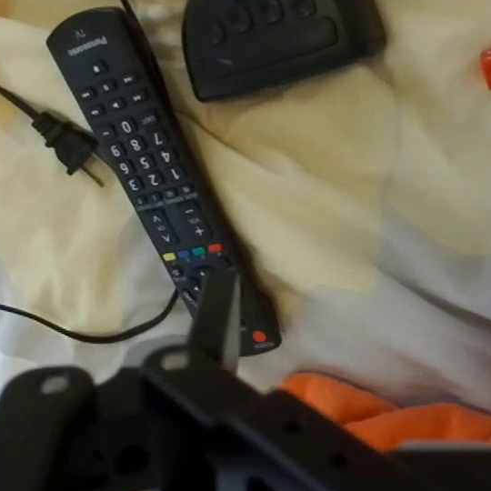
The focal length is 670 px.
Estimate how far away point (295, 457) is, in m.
0.09
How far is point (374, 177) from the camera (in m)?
0.36
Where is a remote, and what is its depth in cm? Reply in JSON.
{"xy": [97, 45], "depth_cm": 33.2}
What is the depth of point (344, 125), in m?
0.35
